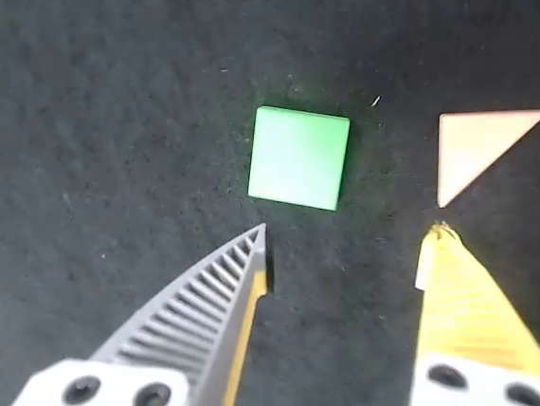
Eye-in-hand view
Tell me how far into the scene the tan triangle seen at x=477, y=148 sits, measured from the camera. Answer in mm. About 158 mm.
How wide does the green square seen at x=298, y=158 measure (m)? About 0.036 m.
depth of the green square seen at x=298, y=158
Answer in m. About 0.164 m.
